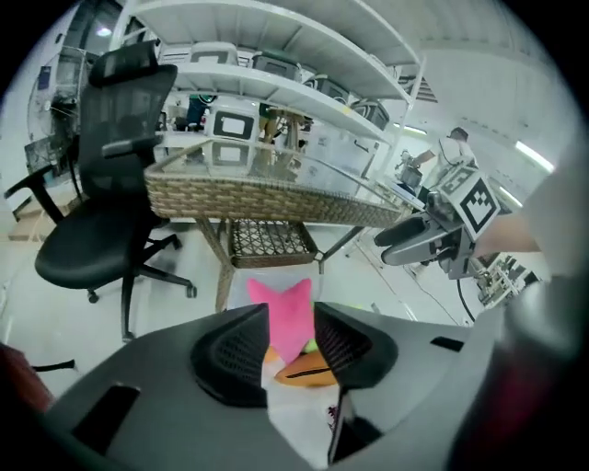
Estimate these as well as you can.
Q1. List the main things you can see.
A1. Office chair, woven table, shelves, bins, gripper, pink item, person

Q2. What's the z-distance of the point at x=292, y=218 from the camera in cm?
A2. 23.8 cm

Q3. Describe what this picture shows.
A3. A gripper's wide-angle view shows a pink item between its jaws, with a glass-topped woven table, a black office chair and white shelves holding bins in a bright workspace.

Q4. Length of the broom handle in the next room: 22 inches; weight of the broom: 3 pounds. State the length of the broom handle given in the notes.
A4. 22 inches

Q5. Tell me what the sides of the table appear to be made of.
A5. The sides of the table appear to be made of woven wicker or rattan.

